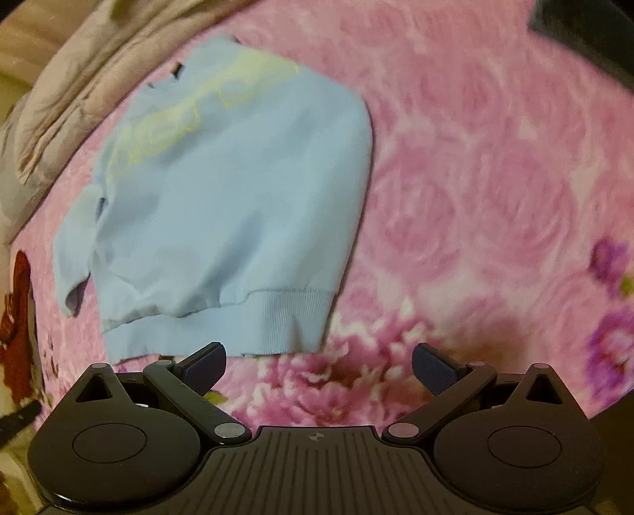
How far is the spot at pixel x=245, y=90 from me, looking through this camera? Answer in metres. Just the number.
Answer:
0.326
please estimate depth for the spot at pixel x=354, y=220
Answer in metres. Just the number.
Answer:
0.260
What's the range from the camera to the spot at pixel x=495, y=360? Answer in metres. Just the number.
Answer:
0.214
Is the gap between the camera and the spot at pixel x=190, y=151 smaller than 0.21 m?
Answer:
no
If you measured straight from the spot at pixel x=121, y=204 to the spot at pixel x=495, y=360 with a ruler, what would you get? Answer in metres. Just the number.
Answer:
0.532
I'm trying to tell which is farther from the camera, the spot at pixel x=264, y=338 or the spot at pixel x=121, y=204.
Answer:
spot at pixel x=121, y=204
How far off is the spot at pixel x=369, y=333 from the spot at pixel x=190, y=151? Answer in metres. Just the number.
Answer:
0.327
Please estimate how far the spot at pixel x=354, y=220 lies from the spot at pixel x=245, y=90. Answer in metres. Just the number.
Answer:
0.240
